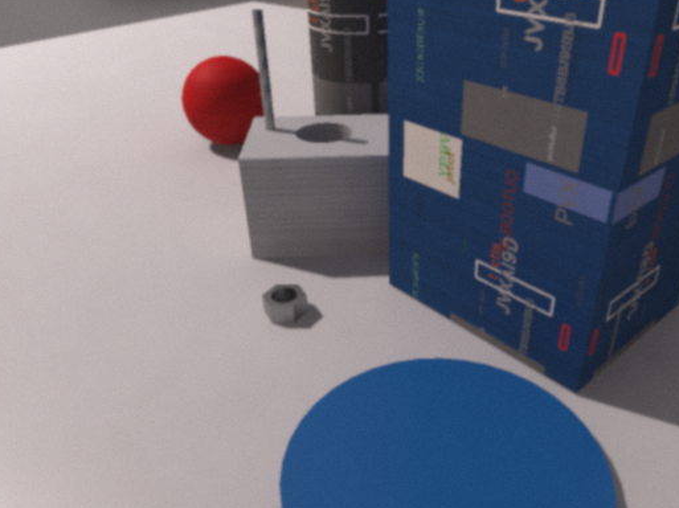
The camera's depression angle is 31 deg.
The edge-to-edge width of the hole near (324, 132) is 28 mm.
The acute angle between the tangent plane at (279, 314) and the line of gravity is 1 deg.
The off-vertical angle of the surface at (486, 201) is 0 deg.
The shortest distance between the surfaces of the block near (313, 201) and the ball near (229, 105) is 77 mm.
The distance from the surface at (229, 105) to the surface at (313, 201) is 140 mm.
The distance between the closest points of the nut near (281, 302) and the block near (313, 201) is 36 mm.
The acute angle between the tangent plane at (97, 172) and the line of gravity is 90 deg.
